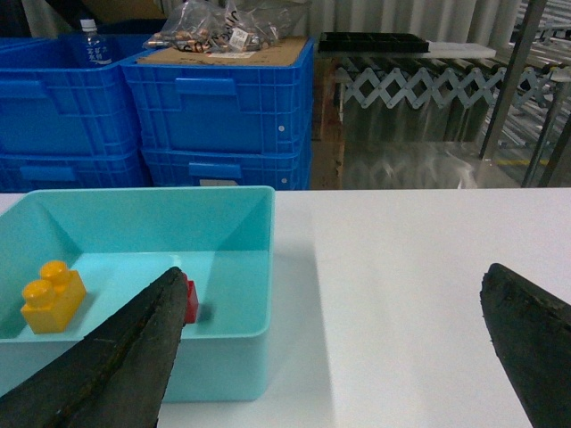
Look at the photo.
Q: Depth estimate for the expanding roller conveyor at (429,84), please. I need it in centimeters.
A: Close to 140.7 centimeters.
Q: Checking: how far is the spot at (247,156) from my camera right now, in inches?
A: Close to 26.8 inches.
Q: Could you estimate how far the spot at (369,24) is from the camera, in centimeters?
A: Maybe 181.9 centimeters.
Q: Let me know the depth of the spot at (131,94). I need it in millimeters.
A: 669 millimeters from the camera.
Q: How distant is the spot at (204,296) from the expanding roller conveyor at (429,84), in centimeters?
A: About 133.3 centimeters.
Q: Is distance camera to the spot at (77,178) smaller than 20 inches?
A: no
